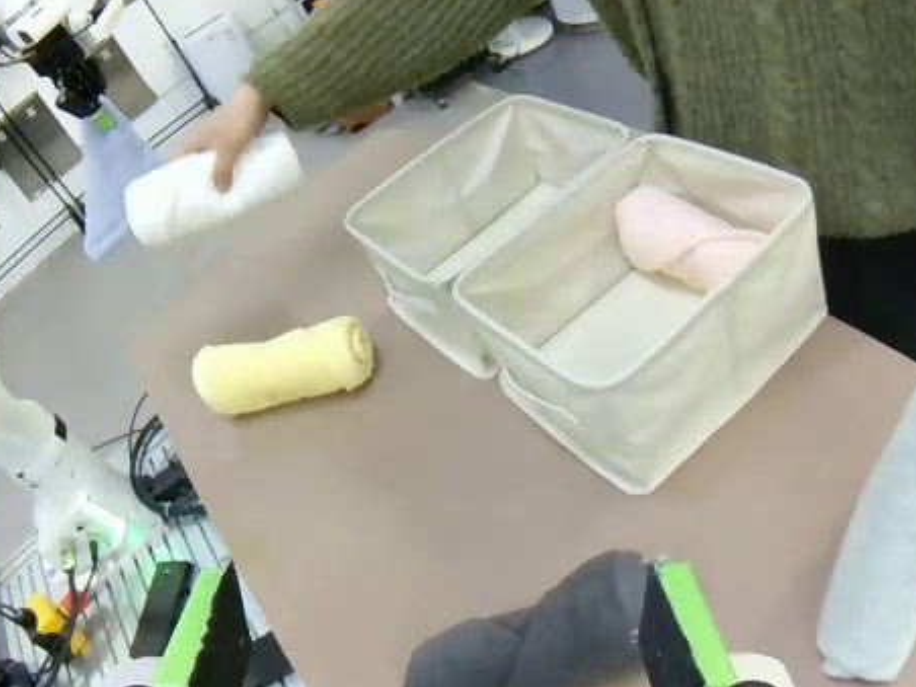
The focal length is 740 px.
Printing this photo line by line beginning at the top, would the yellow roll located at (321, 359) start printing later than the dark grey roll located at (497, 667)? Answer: no
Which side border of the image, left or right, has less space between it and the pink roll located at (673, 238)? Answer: right
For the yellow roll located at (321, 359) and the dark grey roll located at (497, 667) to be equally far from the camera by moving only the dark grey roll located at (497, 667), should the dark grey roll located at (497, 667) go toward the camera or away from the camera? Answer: away from the camera
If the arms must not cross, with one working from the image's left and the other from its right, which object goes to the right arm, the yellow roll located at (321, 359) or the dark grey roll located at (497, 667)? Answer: the dark grey roll
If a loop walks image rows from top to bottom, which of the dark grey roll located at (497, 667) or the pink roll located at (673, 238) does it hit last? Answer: the dark grey roll
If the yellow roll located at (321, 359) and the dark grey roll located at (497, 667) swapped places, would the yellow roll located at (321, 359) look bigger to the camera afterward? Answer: yes
